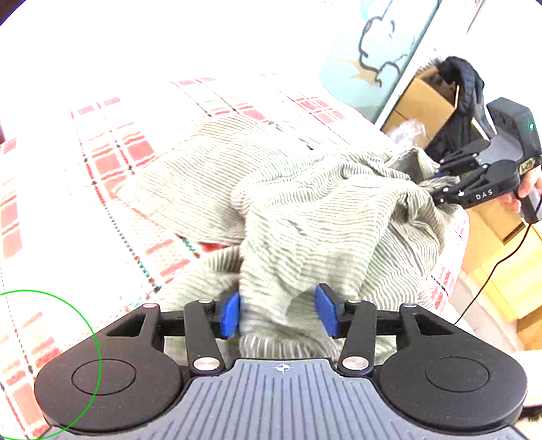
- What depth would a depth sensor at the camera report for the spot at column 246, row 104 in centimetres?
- Looks like 41.7 cm.
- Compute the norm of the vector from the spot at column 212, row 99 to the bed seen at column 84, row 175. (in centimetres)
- About 25.8 cm, straight-line.
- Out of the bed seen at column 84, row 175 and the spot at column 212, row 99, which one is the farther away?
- The spot at column 212, row 99, it's more distant.
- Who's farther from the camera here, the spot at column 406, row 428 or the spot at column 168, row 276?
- It would be the spot at column 168, row 276.
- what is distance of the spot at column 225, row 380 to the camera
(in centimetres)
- Somewhere near 5.5 cm.
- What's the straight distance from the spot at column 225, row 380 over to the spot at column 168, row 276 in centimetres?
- Best guess: 17.5 cm.
